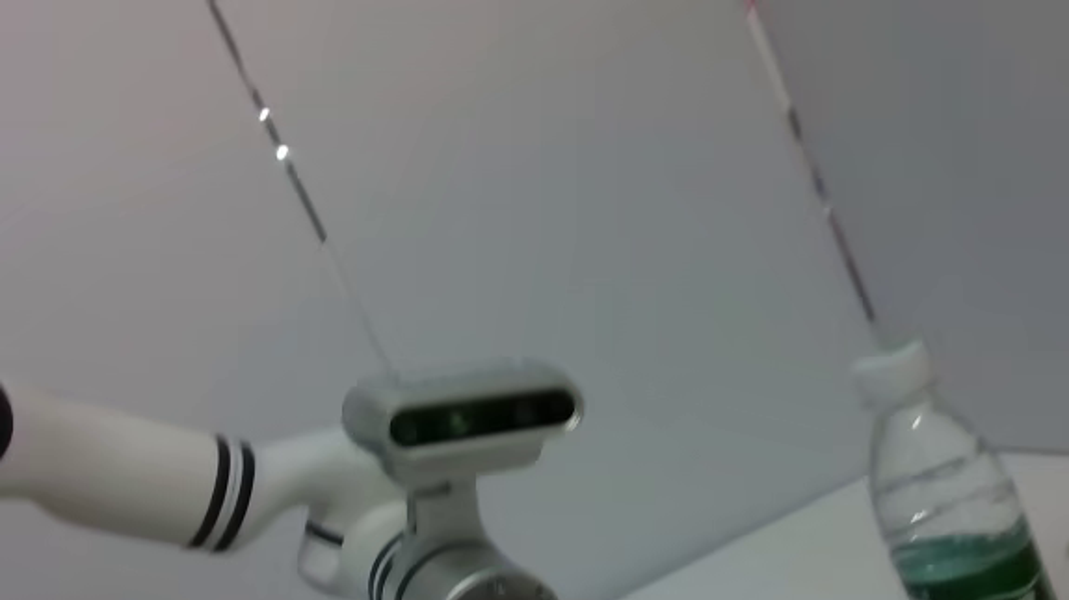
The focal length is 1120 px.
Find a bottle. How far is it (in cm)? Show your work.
Position in the image: (952, 521)
Edge pixels: (897, 568), (1024, 521)
Size in the image = sqrt((1024 - 897)**2 + (568 - 521)**2) = 135 px
Physical size ~ 5.7 cm
Depth = focal length * physical size / size in the image = 1120 * 5.7 / 135 = 47.3 cm
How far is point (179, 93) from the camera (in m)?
0.85
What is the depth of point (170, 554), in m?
0.87
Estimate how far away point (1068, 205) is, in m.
0.73
